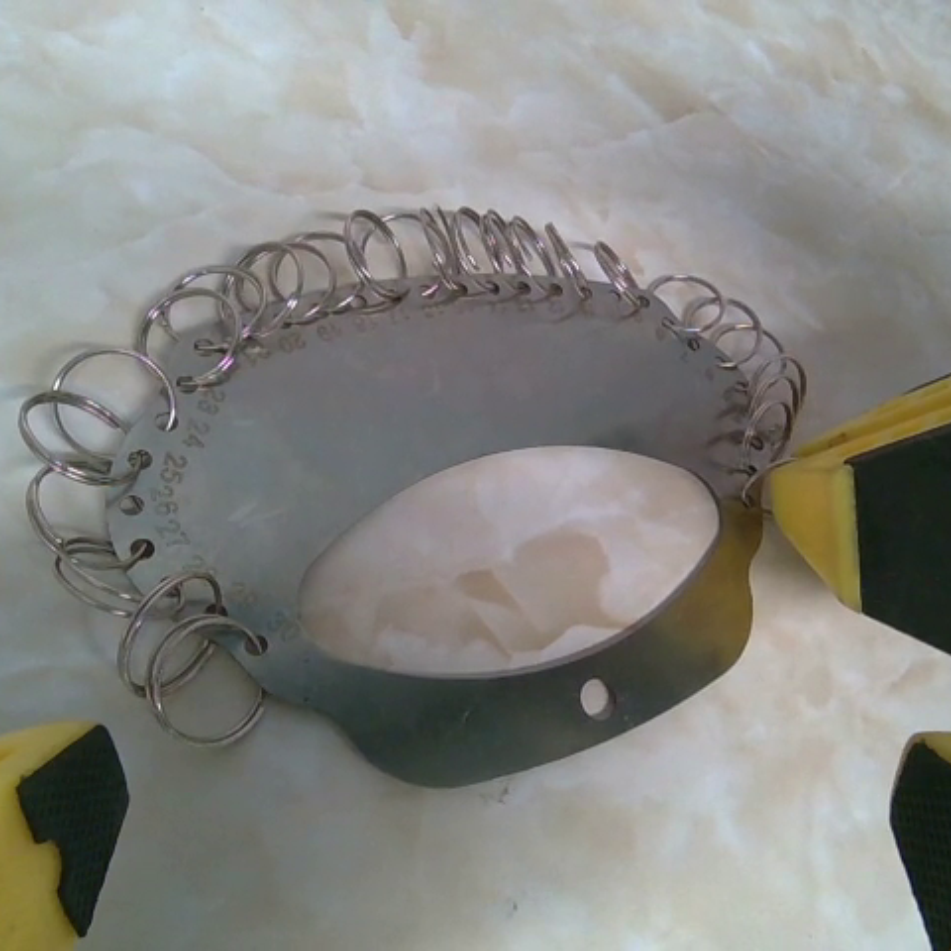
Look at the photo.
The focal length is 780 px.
TCP correction for the grey numbered metal disc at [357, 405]: Left by 35 mm and up by 8 mm
forward gap from the fingertips along the gripper's pointing direction to the grey numbered metal disc: 102 mm
